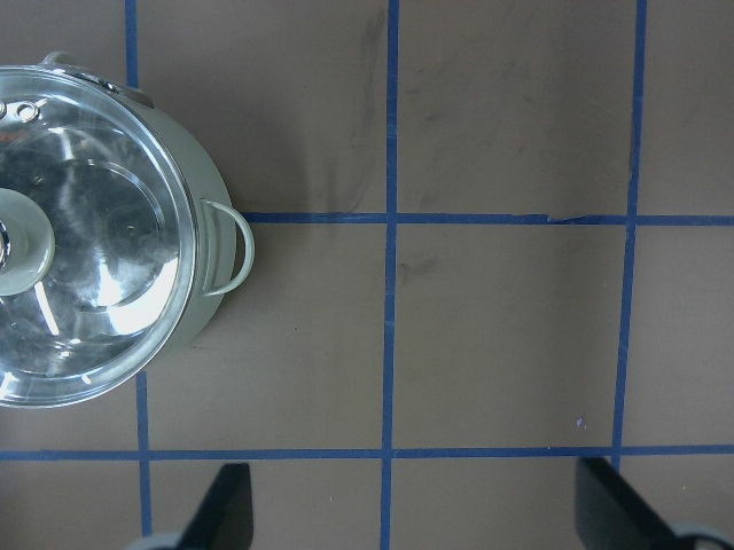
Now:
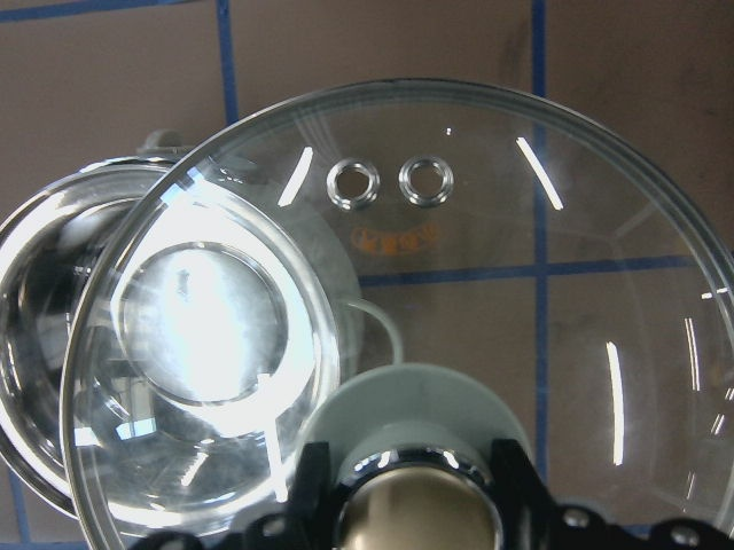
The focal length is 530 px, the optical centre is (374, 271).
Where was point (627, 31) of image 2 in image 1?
[464, 27]
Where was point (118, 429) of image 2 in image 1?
out of view
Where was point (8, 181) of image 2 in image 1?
out of view
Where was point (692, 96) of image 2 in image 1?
[513, 85]
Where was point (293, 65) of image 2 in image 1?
[188, 24]
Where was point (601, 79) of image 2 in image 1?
[442, 63]
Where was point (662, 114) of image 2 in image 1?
[489, 96]
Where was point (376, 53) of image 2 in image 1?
[259, 21]
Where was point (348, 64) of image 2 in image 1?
[235, 28]
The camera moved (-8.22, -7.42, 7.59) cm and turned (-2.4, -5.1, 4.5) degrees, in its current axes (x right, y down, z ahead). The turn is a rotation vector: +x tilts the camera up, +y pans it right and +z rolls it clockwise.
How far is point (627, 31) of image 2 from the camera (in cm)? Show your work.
Same point in image 1: (464, 27)
Lens distortion: small
Corrected for the turn = (464, 27) rotated by (2.4, 5.1, -4.5) degrees = (495, -14)
Disparity in x = 495 - 627 = -132 px
Pixels from centre = 495 - 374 = 121 px
Depth = (focal length · move right - pixels from centre · move ahead) / disparity = (530 · (-8.22) - 121 · 7.59) / (-132) = (-4356.6 - 918.39) / (-132) = -5274.99 / (-132) = 40.0 cm
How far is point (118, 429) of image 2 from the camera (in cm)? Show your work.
Same point in image 1: out of view, so can't triangulate
Depth ≈ 20.8 cm
